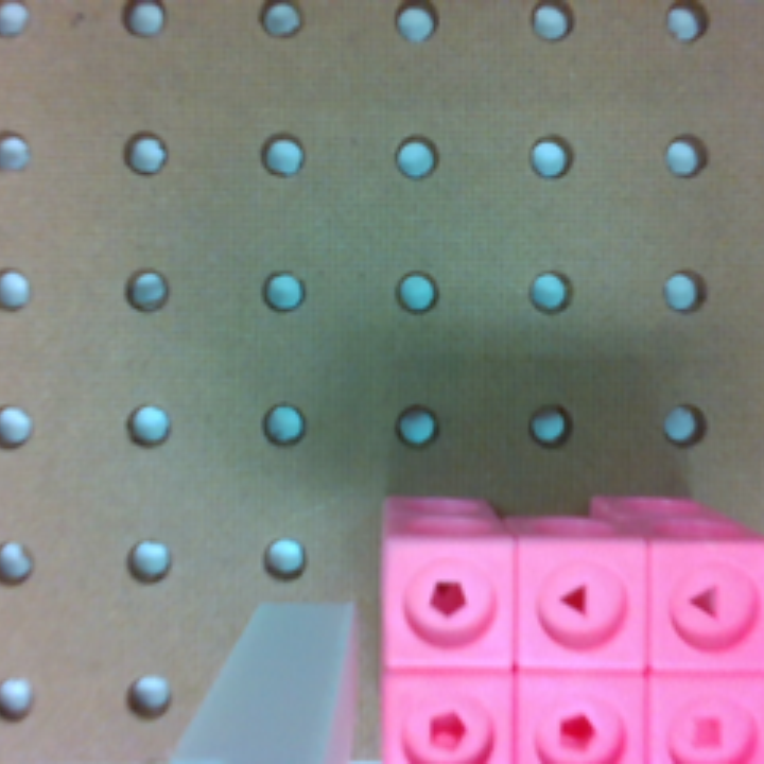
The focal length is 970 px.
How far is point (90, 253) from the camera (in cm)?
17.7
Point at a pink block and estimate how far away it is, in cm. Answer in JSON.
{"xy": [580, 571], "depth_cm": 14.2}
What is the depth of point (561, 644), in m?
0.14
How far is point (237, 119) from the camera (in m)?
0.18
